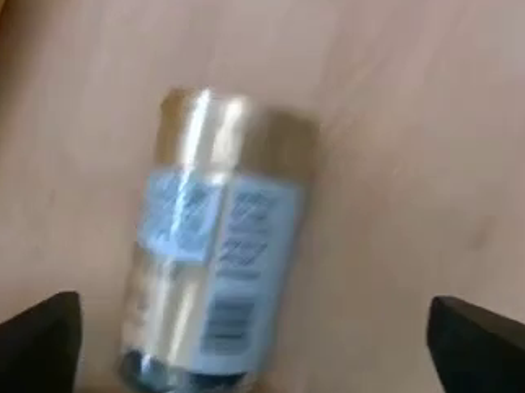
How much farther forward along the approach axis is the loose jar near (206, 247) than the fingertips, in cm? 7.2
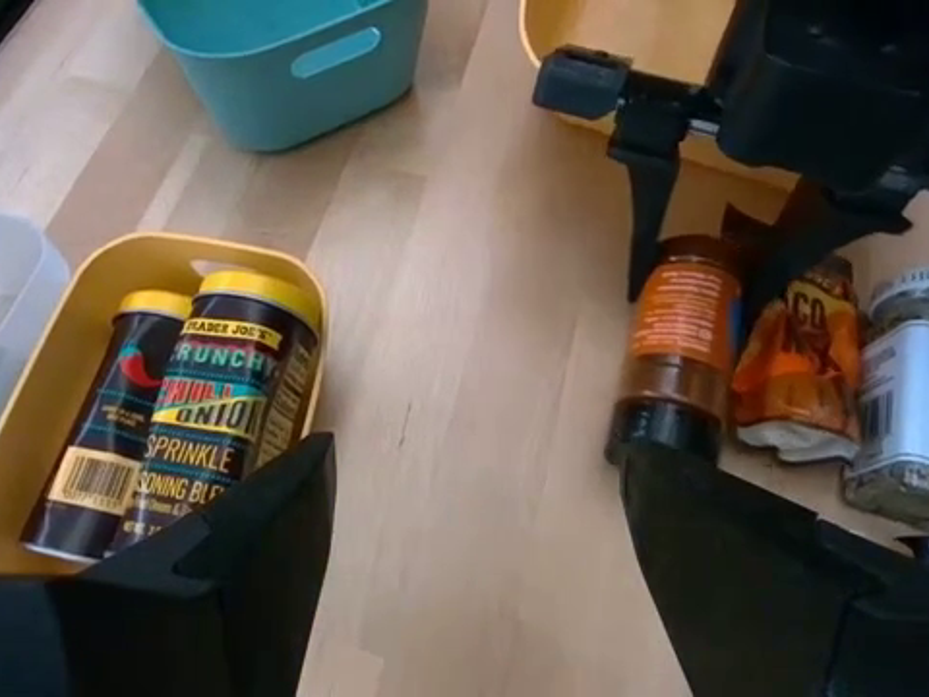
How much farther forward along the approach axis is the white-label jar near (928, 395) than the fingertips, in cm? 13.4
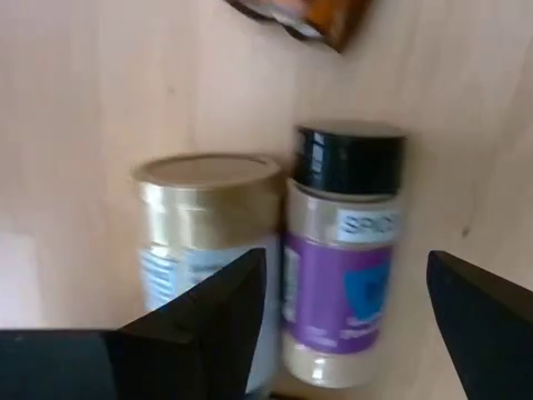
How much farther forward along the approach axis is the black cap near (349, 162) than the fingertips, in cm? 2.9
